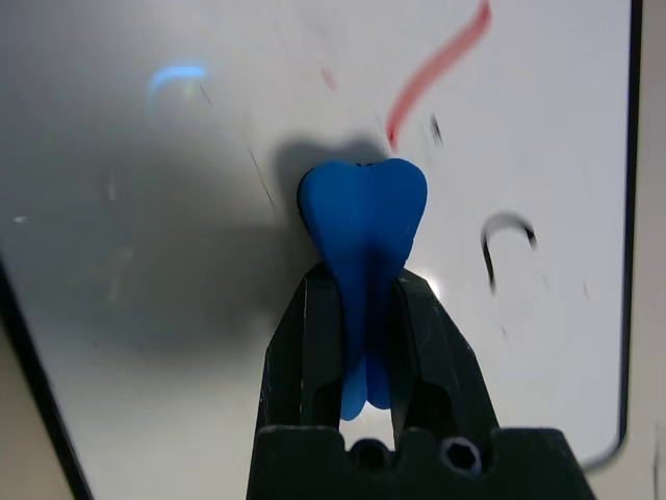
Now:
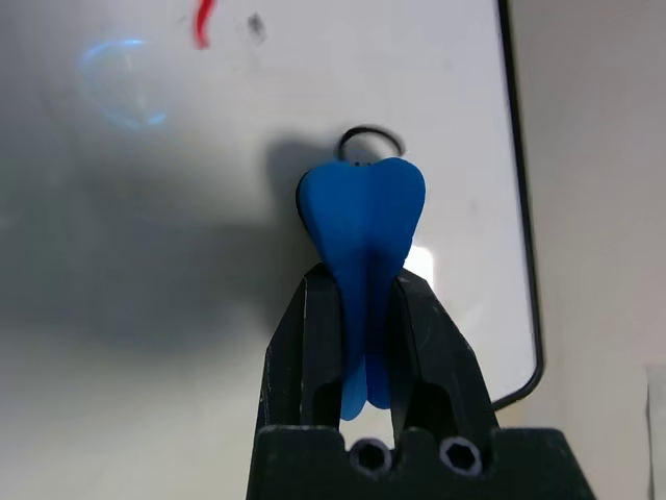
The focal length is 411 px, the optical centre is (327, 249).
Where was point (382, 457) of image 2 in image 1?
on the gripper
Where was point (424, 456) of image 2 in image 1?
on the gripper
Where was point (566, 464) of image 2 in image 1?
on the gripper
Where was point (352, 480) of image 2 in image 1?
on the gripper
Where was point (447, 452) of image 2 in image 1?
on the gripper
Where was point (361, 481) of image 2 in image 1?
on the gripper
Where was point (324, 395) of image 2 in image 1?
on the gripper
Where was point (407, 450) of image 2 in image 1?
on the gripper
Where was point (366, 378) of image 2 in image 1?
on the gripper
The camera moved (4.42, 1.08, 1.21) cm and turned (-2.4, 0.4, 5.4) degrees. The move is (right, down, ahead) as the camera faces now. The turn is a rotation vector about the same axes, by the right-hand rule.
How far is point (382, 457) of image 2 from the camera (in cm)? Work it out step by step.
Same point in image 1: it moves with the camera, so can't triangulate
Estimated depth: about 6.4 cm
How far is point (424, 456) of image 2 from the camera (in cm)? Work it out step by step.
Same point in image 1: it moves with the camera, so can't triangulate
Estimated depth: about 6.0 cm
